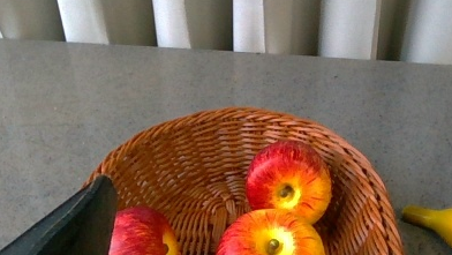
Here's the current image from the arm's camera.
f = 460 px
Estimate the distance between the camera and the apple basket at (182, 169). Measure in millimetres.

426 mm.

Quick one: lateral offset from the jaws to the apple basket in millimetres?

75 mm to the left.

